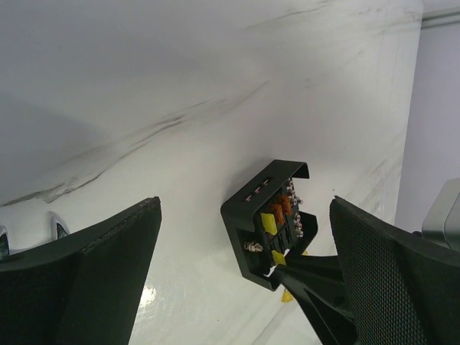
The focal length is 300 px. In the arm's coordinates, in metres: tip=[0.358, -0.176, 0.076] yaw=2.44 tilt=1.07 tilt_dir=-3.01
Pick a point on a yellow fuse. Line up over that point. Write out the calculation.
Yellow fuse: at (268, 217)
Spot straight below the gripper: (153, 181)
Gap right in the image ~ 0.080 m
Gap up in the image ~ -0.039 m
Image right, in the arm's axes = (cos(yaw), sin(yaw)) = (cos(2.44), sin(2.44)) = (-0.764, 0.645)
Image up, in the arm's axes = (-sin(yaw), cos(yaw)) = (-0.645, -0.764)
Move = gap right * image right + gap up * image up = 0.080 * (-0.764, 0.645) + (-0.039) * (-0.645, -0.764) = (-0.036, 0.081) m
New position = tip + move = (0.358, -0.176) + (-0.036, 0.081) = (0.322, -0.095) m
Distance to move = sqrt((-0.036)**2 + 0.081**2) = 0.089 m
Already lined up (within 0.02 m)? 0.089 >= 0.02, so no
